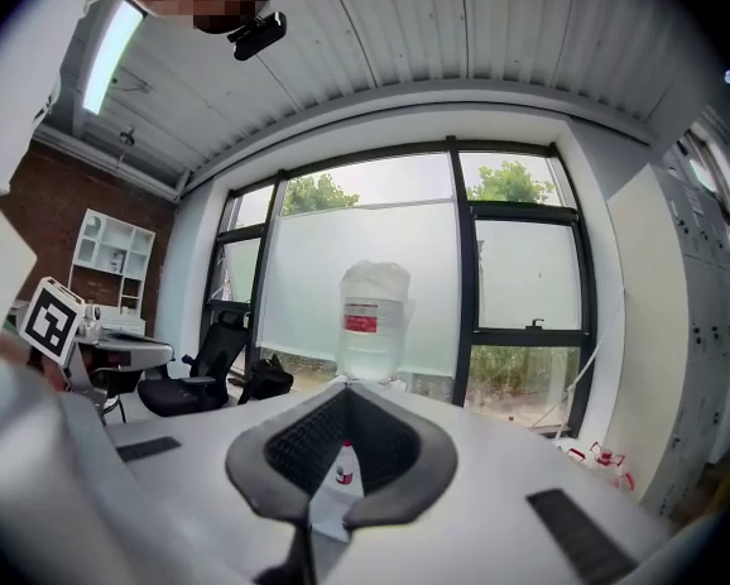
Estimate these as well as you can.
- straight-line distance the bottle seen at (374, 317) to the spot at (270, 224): 1.51 metres
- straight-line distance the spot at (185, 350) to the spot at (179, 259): 1.06 metres
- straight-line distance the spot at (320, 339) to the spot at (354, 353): 0.81 metres
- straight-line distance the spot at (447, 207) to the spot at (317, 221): 1.04 metres
